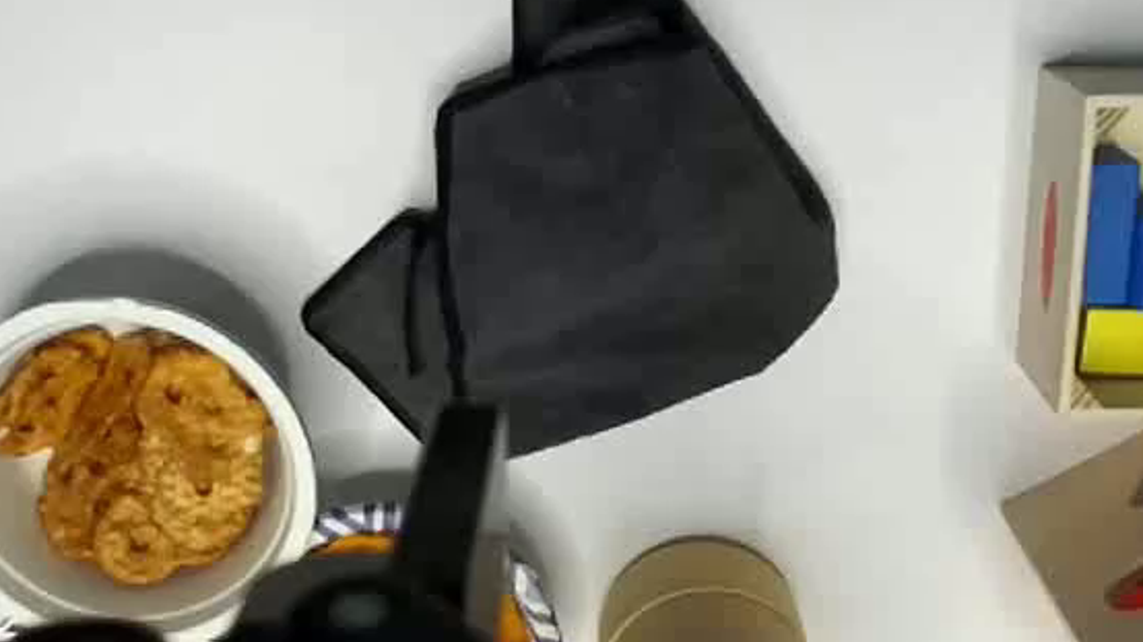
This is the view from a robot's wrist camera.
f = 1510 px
Prompt: Is the black towel located at (613,273)'s width bigger than 9 centimetres? Reply YES or NO.
Response: YES

Prompt: i need the depth for the black towel located at (613,273)
Response: 60.7 centimetres

